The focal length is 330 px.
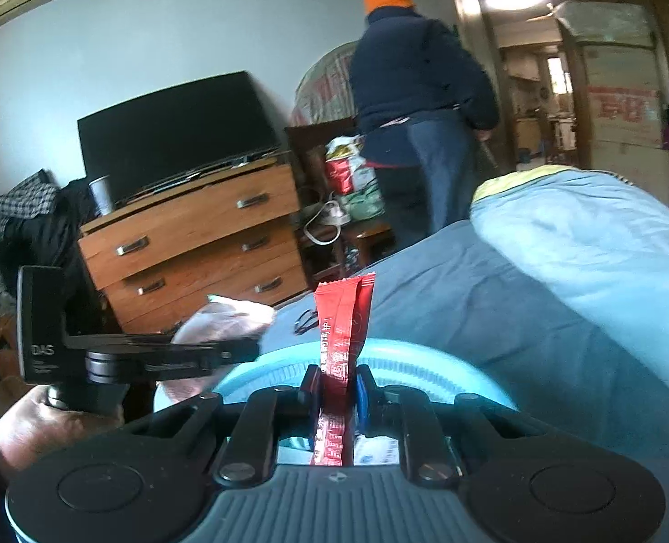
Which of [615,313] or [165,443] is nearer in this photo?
[165,443]

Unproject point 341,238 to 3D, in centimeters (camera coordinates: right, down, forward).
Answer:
(3.5, -15.9, 163.2)

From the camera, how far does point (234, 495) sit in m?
0.048

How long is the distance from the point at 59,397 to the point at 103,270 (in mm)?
1078

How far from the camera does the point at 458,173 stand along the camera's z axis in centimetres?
107.1

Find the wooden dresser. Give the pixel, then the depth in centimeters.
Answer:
(190, 245), 116.9 centimeters

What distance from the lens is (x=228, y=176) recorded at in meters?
1.202

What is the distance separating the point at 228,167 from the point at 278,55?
2.565 feet

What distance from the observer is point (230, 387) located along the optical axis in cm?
39.8

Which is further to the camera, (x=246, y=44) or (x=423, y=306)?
(x=246, y=44)

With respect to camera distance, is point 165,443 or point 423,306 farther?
point 423,306

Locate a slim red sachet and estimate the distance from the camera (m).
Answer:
(342, 335), 0.124 m

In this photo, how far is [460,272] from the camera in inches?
30.98

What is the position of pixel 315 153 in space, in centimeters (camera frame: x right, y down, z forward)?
(-10.4, -64.2, 175.1)

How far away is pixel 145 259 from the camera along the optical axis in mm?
1102

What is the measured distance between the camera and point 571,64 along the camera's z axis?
1281mm

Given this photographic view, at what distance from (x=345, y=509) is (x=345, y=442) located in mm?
63

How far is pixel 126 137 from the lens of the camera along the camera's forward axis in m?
1.198

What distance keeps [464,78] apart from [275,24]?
4.016 ft
